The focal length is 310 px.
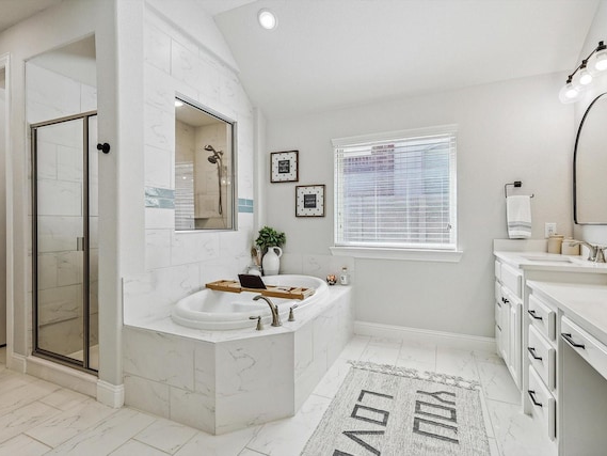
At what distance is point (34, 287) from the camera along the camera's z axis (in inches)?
96.1

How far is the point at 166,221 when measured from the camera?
7.69 feet

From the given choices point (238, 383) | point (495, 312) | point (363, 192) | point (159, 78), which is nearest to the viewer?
point (238, 383)

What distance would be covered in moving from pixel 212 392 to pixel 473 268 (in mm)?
2372

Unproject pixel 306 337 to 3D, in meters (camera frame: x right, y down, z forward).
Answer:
(0.02, 0.73, 2.08)

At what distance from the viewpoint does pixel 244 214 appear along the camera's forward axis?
10.9 feet

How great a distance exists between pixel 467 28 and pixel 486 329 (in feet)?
8.25

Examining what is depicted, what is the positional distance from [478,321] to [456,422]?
124 centimetres

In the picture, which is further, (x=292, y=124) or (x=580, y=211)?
(x=292, y=124)

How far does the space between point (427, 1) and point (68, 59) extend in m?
2.79

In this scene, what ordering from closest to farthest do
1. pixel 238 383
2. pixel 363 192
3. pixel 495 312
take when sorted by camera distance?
pixel 238 383, pixel 495 312, pixel 363 192

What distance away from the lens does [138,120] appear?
6.89ft

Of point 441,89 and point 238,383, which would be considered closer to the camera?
point 238,383

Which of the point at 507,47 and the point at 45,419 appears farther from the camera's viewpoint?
the point at 507,47

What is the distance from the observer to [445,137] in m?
2.93

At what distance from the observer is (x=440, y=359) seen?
2676 millimetres

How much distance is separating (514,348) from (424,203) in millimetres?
1424

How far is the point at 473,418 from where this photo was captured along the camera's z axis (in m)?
1.88

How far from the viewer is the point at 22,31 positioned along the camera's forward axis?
7.94 ft

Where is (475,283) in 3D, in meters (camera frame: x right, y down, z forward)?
(1.55, 0.50, 2.83)

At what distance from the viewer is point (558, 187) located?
2581 mm

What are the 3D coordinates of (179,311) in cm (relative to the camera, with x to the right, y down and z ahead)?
(-83, 56, 209)

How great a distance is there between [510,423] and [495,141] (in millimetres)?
2156
